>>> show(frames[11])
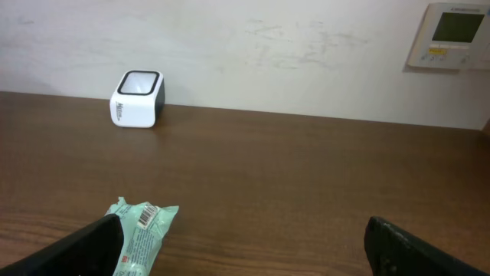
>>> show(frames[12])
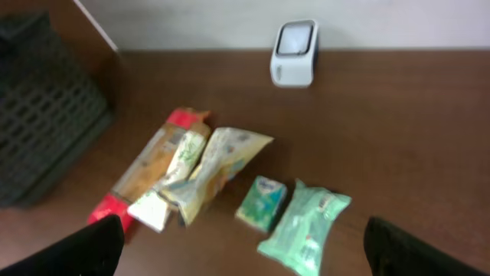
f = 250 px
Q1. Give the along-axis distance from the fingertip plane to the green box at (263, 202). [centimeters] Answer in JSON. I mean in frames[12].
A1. {"value_cm": 22.9}

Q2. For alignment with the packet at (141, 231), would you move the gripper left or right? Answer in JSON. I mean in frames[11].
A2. {"value": "left"}

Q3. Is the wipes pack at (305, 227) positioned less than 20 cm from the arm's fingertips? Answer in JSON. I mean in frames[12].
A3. {"value": false}

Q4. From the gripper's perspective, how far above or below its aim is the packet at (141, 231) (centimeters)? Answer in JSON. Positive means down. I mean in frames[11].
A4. {"down_cm": 12.0}

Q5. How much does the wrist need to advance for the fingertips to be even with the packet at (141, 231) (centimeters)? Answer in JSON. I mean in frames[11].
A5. {"value_cm": 11.6}

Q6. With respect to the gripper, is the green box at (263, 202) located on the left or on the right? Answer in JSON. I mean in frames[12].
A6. {"value": "right"}

